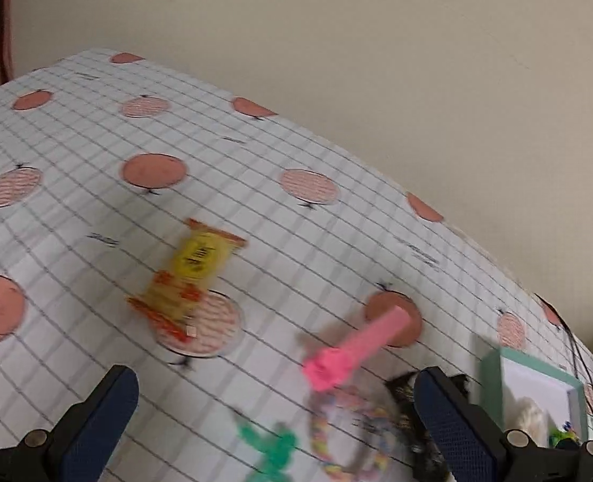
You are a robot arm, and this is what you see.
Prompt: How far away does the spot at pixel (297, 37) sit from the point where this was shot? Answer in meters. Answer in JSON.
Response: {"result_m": 0.438}

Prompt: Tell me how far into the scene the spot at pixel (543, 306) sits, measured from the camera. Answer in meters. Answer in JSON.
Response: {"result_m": 0.417}

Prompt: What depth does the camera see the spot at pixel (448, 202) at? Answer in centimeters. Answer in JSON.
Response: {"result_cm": 46.9}

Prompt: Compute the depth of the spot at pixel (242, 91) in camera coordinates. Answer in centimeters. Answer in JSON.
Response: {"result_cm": 49.8}

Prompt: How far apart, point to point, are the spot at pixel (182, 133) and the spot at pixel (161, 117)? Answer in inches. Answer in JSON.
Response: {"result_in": 2.0}

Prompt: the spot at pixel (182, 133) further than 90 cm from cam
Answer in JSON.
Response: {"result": false}

